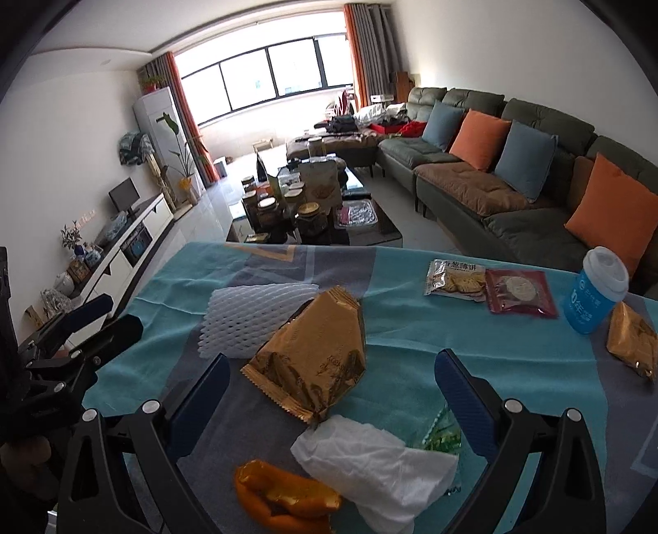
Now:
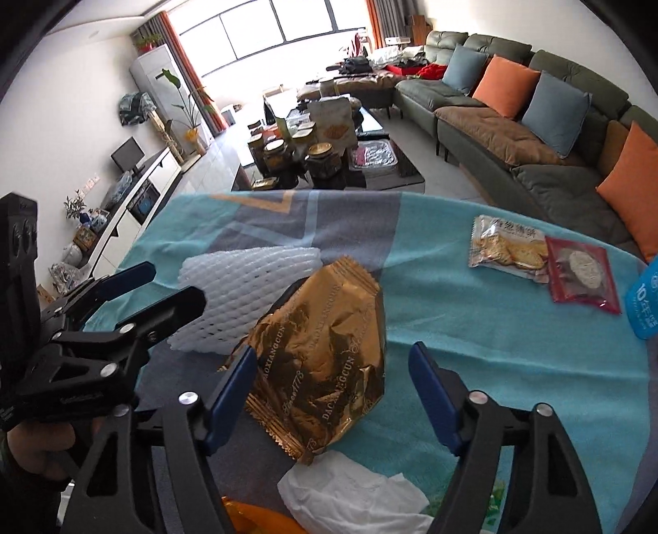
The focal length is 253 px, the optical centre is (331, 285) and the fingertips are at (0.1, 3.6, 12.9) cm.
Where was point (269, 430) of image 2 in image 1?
[284, 406]
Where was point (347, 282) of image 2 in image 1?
[339, 300]
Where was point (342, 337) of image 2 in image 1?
[337, 334]
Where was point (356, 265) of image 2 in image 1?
[345, 291]
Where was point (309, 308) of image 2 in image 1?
[313, 319]
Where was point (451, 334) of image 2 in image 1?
[412, 339]
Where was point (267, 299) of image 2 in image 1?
[281, 317]
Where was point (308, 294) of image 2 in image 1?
[312, 310]
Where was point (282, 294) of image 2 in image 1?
[293, 313]
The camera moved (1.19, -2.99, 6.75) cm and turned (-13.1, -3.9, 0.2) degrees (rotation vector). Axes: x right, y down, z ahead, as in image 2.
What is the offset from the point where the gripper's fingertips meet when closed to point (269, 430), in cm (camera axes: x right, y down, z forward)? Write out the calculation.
Same point in image 1: (284, 406)
Lens distortion: too large to triangulate
Estimated depth ≈ 11.2 cm
Right of the camera ≈ -3.2 cm
Down from the camera ≈ 7.5 cm
From the fingertips = (right, down, depth) − fingertips = (-3.2, 7.5, 11.2) − (0.1, 3.6, 12.9) = (-3.3, 3.9, -1.7) cm
If I closed now, would that point be between the fingertips? no
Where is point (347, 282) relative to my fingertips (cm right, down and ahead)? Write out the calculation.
Same point in image 1: (339, 300)
Lens distortion: small
With the camera's turn undone = (339, 300) rotated by (13.1, 3.9, -0.2) degrees = (357, 242)
Parallax in y = 242 − 282 = -40 px
Pixels from centre = 242 − 285 = -43 px
Depth = (focal length × move down − pixels from centre × move ahead) / parallax = (253 × (-2.99) − (-43) × 6.75) / (-40) = (-756.47 − (-290.25)) / (-40) = -466.22 / (-40) = 11.7 cm
Right of the camera = (x − centre x) × depth / focal length = (347 − 331) × 11.7 / 253 = 0.7 cm
Down from the camera = (y − centre y) × depth / focal length = (282 − 285) × 11.7 / 253 = -0.1 cm
From the fingertips = (right, down, depth) − fingertips = (0.7, -0.1, 11.7) − (0.1, 3.6, 12.9) = (0.6, -3.7, -1.2) cm
If I closed now, would that point be between the fingertips? no
